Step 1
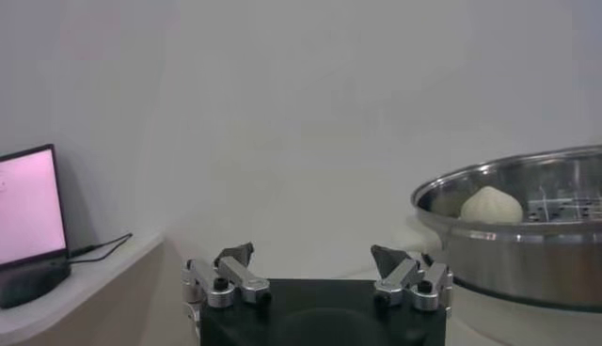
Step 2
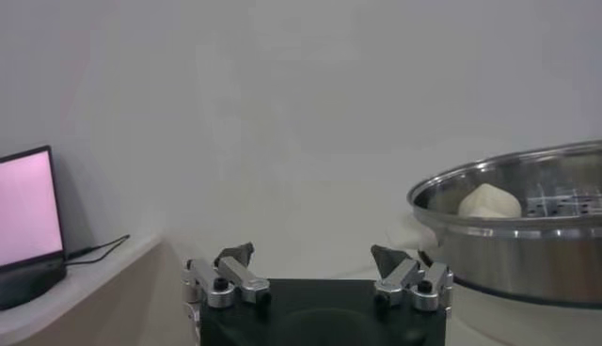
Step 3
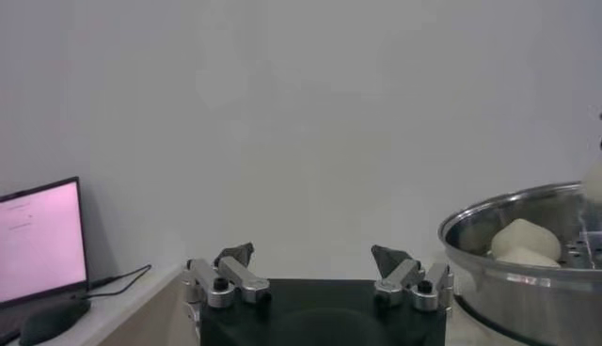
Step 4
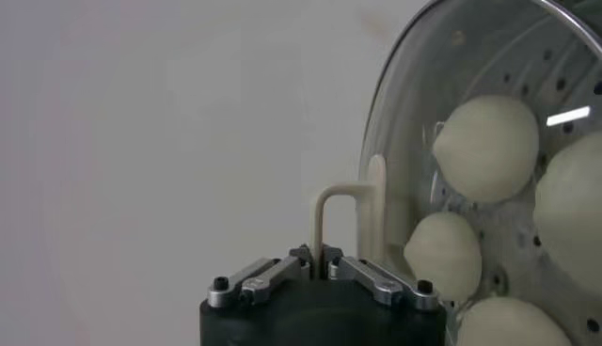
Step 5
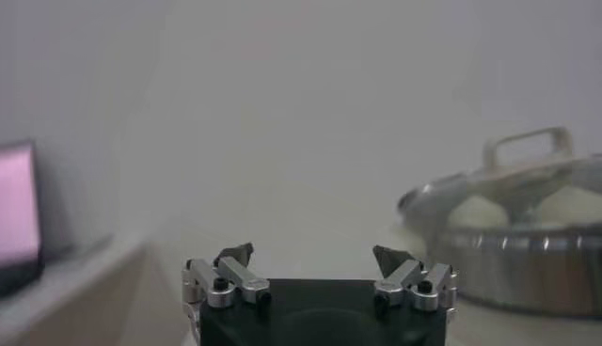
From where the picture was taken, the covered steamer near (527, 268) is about 9.6 inches away.
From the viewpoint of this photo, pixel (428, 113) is 25.0 inches away.
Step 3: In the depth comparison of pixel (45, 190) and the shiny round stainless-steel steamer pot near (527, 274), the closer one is the shiny round stainless-steel steamer pot near (527, 274).
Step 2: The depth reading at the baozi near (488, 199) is 16.1 inches.
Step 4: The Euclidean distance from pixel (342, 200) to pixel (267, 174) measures 5.1 inches.
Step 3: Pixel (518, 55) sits 23.5 inches from the camera.
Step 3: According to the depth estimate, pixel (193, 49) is 25.5 inches from the camera.
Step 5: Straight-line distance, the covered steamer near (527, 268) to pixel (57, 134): 31.8 inches.
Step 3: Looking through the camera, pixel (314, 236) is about 25.8 inches away.
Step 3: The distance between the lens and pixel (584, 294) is 9.0 inches.
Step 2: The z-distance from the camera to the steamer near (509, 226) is 10.0 inches.
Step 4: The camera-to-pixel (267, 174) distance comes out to 19.3 inches.
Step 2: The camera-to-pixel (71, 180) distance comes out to 26.3 inches.
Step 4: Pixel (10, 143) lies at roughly 18.4 inches from the camera.
